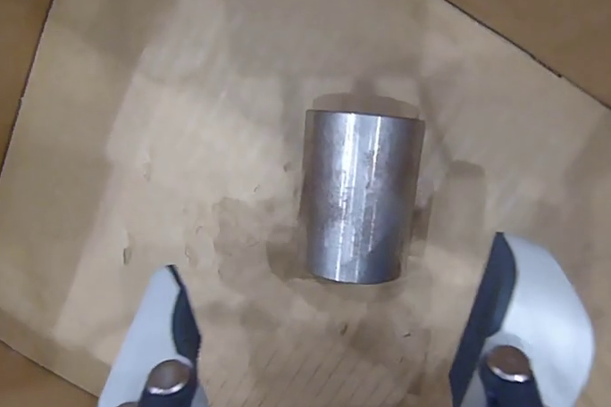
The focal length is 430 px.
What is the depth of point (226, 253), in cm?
17.5
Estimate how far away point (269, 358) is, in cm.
18.8
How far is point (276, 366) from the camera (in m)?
0.189
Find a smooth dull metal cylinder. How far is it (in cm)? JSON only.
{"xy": [362, 185], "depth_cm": 13.2}
